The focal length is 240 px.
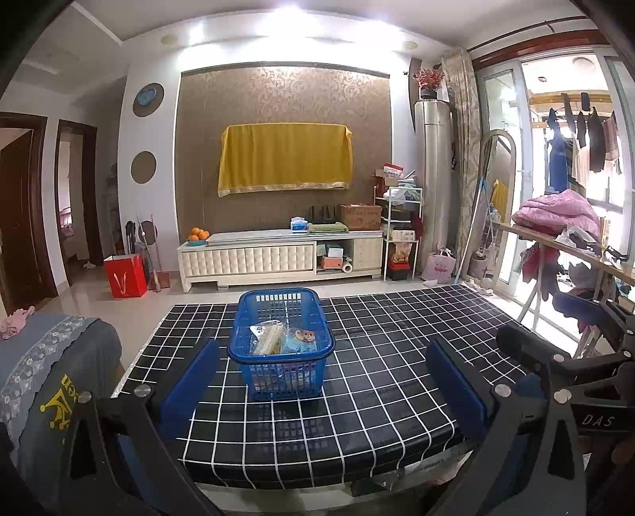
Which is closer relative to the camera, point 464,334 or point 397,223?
point 464,334

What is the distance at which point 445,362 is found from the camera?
9.5cm

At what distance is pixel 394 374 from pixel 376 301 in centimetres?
36.3

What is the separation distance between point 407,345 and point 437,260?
1673mm

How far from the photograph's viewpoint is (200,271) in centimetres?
185.0

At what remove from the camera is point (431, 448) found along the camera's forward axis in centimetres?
30.9

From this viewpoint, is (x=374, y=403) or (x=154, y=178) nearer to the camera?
(x=374, y=403)

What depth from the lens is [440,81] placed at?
66.89 inches

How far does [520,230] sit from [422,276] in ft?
4.941

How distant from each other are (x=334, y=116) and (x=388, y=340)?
2136mm

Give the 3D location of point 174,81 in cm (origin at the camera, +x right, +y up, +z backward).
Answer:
(-142.9, 179.8, -152.4)

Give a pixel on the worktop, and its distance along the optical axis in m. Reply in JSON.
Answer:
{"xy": [397, 357], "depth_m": 0.535}

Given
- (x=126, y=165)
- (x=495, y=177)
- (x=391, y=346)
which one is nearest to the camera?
(x=391, y=346)

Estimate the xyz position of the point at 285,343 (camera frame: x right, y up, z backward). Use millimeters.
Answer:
(-74, -160, -488)

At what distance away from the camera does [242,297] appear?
1.834 ft

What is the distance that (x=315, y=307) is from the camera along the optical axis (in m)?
0.536

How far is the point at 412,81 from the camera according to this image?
1883mm

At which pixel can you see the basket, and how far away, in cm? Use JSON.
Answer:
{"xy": [283, 341], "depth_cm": 49.1}

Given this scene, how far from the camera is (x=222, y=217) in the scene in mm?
2098
